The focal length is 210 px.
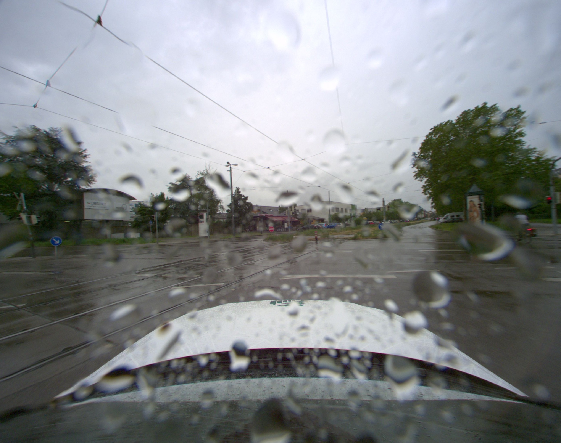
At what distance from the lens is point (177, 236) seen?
130ft

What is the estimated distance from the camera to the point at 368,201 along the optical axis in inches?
723

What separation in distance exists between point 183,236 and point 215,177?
41.2 feet

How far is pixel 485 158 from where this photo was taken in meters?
25.4

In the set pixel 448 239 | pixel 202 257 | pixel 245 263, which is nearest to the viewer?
pixel 245 263

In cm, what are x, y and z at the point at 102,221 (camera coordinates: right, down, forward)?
(-3713, 27, 4279)

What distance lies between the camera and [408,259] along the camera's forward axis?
24.2ft

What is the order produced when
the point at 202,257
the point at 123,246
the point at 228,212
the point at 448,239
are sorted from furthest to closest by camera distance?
the point at 228,212, the point at 123,246, the point at 448,239, the point at 202,257

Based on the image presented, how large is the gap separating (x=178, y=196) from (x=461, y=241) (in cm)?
6687

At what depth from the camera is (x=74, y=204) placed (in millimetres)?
36129

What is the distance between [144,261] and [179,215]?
5385 cm

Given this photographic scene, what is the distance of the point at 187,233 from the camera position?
40.1m

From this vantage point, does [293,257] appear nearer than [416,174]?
Yes

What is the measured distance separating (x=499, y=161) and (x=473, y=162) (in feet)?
14.9

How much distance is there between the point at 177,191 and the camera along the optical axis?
6181cm

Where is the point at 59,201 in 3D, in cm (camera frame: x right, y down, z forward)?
(-3922, -328, 3654)

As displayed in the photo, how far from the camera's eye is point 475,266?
6.03 metres

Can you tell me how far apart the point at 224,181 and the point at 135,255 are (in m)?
29.0

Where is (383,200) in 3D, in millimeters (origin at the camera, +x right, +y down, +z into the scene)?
(10058, -2005, 21257)

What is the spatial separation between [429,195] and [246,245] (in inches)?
1519

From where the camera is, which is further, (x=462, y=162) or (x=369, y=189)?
(x=462, y=162)

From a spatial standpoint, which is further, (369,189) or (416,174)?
(416,174)

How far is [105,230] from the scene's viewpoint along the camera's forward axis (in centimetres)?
3608
